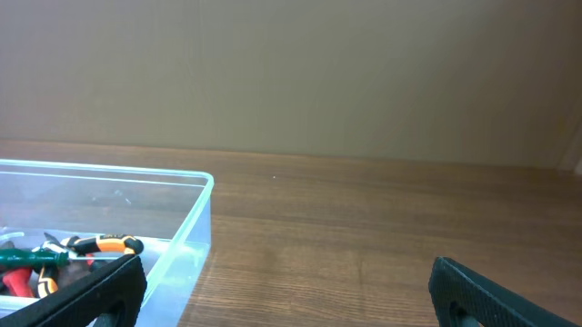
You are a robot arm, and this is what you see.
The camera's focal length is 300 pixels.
range to the green-handled screwdriver from gripper tips	345 mm.
